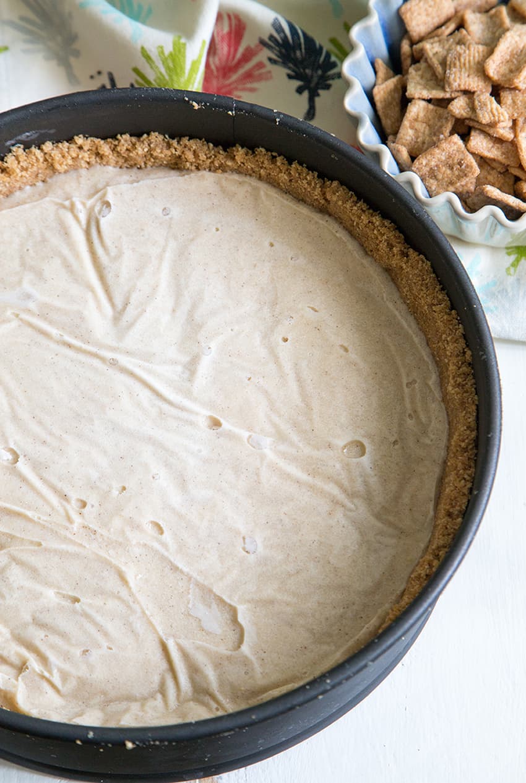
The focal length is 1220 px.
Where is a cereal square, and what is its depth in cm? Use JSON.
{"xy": [447, 168], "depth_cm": 44.4}
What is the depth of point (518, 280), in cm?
45.7
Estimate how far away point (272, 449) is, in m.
0.430
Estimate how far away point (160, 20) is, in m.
0.482
